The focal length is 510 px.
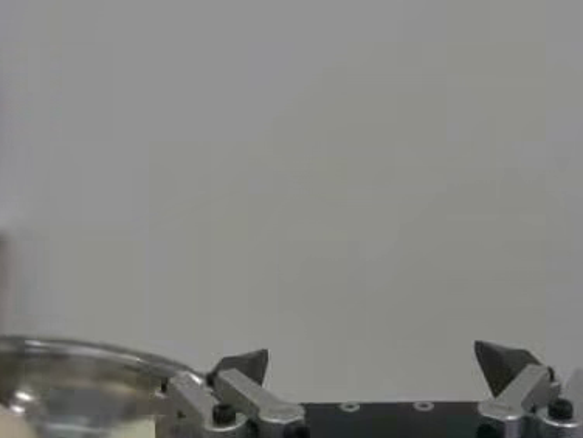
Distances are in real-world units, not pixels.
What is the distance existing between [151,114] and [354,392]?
20.15 inches

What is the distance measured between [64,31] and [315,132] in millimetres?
563

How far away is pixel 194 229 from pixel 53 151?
1.144 ft

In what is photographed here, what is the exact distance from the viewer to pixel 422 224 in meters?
0.563

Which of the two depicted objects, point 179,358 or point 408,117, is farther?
point 179,358

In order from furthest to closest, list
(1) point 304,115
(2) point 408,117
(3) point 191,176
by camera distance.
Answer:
(3) point 191,176, (1) point 304,115, (2) point 408,117

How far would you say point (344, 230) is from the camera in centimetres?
61.2

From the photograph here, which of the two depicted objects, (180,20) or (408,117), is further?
(180,20)

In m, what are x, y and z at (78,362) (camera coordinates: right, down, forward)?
(-0.178, 0.122, 0.449)

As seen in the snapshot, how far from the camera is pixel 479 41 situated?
55.8cm

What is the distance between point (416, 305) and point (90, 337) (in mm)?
513

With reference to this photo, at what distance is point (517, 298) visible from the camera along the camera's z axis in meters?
0.499

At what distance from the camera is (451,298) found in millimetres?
534

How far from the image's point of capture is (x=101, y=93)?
877 mm

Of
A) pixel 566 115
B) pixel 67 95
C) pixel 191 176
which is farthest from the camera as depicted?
pixel 67 95

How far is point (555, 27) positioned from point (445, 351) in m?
0.363

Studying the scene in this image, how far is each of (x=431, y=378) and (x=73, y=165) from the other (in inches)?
26.31

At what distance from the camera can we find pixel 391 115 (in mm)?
603

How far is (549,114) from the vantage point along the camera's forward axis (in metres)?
0.507

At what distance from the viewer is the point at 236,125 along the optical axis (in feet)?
2.370

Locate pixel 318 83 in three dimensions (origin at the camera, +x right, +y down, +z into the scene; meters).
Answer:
(0.037, -0.174, 0.664)

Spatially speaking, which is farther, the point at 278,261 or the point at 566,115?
the point at 278,261

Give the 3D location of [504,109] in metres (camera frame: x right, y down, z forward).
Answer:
(0.231, -0.118, 0.533)
